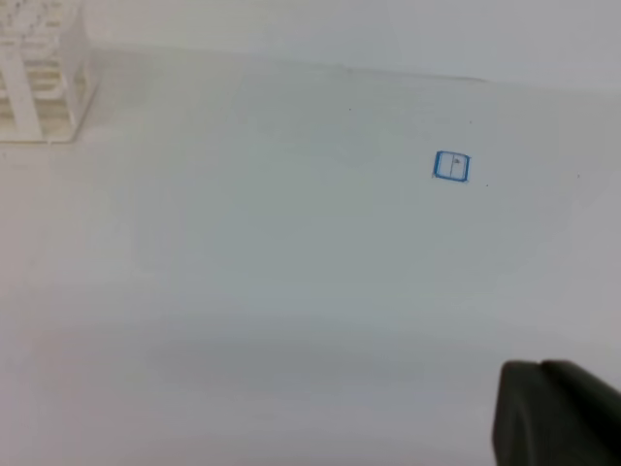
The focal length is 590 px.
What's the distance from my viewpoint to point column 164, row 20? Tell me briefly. 566 millimeters from the camera.
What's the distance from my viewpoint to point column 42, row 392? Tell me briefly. About 280 millimeters from the camera.
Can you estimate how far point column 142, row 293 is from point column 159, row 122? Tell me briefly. They're about 186 millimeters apart.
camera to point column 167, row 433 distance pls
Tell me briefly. About 272 millimeters.
